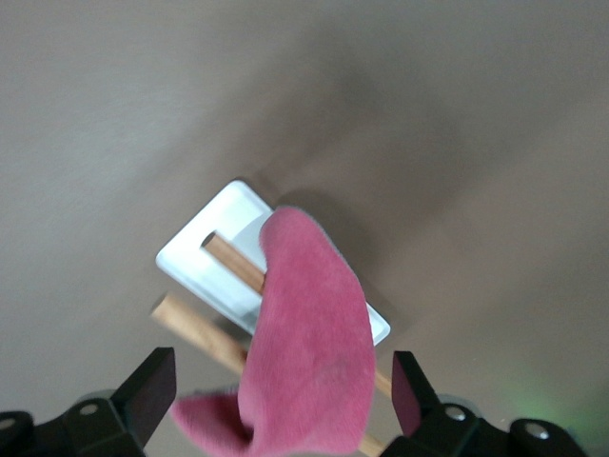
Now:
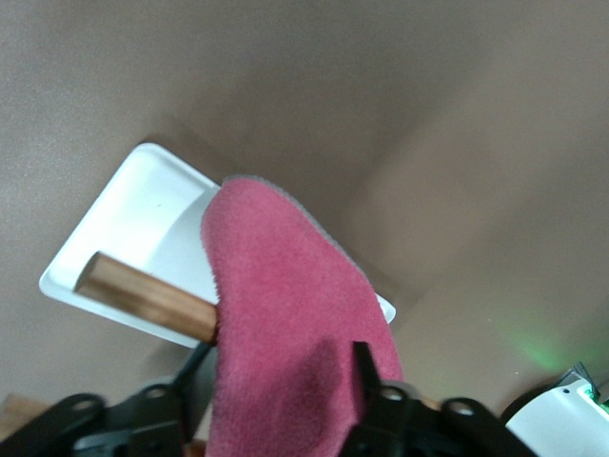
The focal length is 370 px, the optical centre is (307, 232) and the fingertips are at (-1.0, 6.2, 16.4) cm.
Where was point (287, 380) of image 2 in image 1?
[301, 323]
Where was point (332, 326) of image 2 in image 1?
[331, 303]
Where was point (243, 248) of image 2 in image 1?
[283, 246]
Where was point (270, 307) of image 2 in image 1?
[295, 280]
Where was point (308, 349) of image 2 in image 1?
[313, 312]
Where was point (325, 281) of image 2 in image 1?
[331, 276]
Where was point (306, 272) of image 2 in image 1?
[320, 268]
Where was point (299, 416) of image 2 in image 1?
[303, 348]
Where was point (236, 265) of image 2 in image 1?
[278, 254]
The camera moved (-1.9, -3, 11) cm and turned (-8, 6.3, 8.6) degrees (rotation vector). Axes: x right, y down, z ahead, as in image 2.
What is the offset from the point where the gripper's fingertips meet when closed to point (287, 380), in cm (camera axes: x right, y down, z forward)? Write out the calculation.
Same point in image 1: (301, 323)
Lens distortion: small
Corrected for the turn = (301, 323) rotated by (8, -6.3, -8.6) degrees = (270, 273)
Parallax in y = 273 - 380 = -107 px
Pixels from centre = 273 - 232 = 41 px
Depth = (focal length × move down - pixels from centre × move ahead) / parallax = (370 × (-3) - 41 × 11) / (-107) = (-1110 - 451) / (-107) = -1561 / (-107) = 14.6 cm
Right of the camera = (x - centre x) × depth / focal length = (287 - 307) × 14.6 / 370 = -0.8 cm
Down from the camera = (y - centre y) × depth / focal length = (380 - 232) × 14.6 / 370 = 5.8 cm
From the fingertips = (right, down, depth) - fingertips = (-0.8, 5.8, 14.6) - (-1.0, 6.2, 16.4) = (0.2, -0.4, -1.8) cm
Between the fingers? yes
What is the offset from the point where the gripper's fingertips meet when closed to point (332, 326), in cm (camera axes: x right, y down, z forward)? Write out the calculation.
Same point in image 1: (331, 303)
Lens distortion: small
Corrected for the turn = (331, 303) rotated by (8, -6.3, -8.6) degrees = (297, 249)
Parallax in y = 249 - 326 = -77 px
Pixels from centre = 249 - 232 = 17 px
Depth = (focal length × move down - pixels from centre × move ahead) / parallax = (370 × (-3) - 17 × 11) / (-77) = (-1110 - 187) / (-77) = -1297 / (-77) = 16.8 cm
Right of the camera = (x - centre x) × depth / focal length = (332 - 307) × 16.8 / 370 = 1.1 cm
Down from the camera = (y - centre y) × depth / focal length = (326 - 232) × 16.8 / 370 = 4.3 cm
From the fingertips = (right, down, depth) - fingertips = (1.1, 4.3, 16.8) - (-1.0, 6.2, 16.4) = (2.1, -1.9, 0.4) cm
Between the fingers? no
